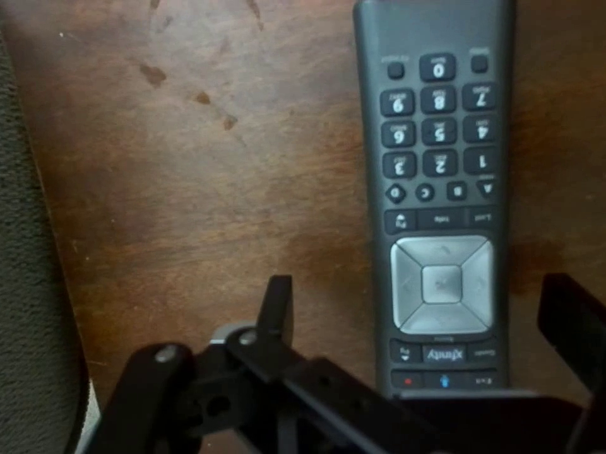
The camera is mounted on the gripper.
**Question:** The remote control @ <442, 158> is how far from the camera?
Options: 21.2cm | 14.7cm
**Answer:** 14.7cm

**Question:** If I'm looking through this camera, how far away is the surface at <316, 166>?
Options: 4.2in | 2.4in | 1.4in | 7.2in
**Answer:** 7.2in

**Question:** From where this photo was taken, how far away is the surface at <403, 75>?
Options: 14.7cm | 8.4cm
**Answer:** 14.7cm

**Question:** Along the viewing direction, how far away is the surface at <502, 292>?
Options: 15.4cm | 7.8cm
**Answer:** 15.4cm

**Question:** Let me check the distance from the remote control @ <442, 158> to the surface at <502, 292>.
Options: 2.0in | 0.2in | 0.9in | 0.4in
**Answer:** 2.0in

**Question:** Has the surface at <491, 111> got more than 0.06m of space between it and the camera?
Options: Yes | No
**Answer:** Yes

